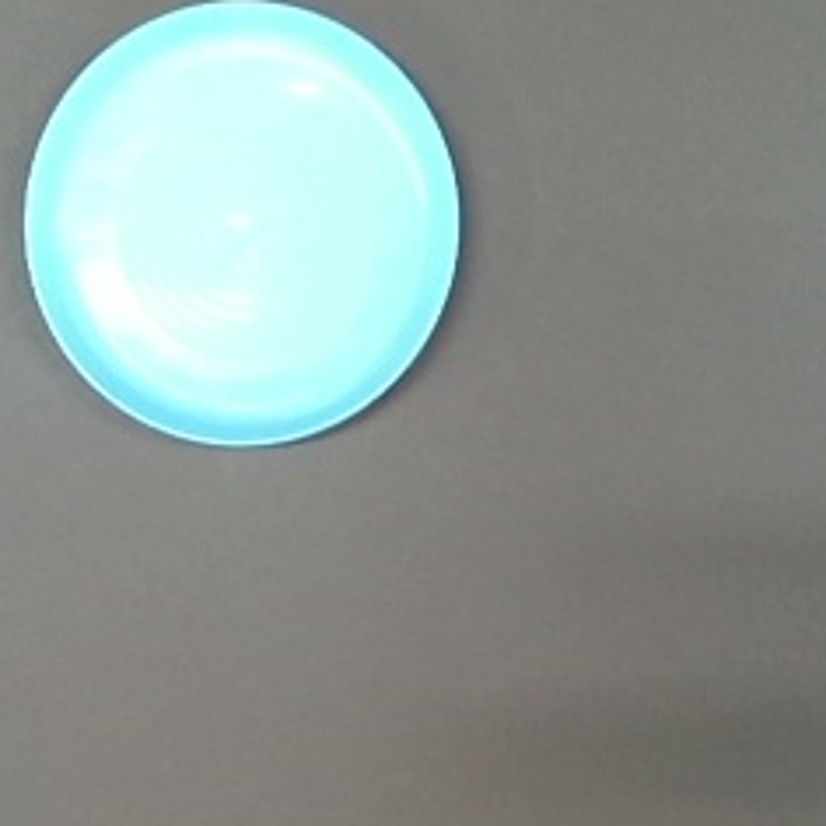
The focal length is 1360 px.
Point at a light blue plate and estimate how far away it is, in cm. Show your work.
Position in the image: (239, 183)
Edges: (241, 1), (241, 442)
Size in the image = 442 − 1 = 441 px
Physical size ≈ 18.5 cm
Distance = focal length × physical size ÷ size in the image = 1360 × 18.5 ÷ 441 = 57.1 cm
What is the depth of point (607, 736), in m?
0.615
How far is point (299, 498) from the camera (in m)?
0.608
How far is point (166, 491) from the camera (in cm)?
61.1
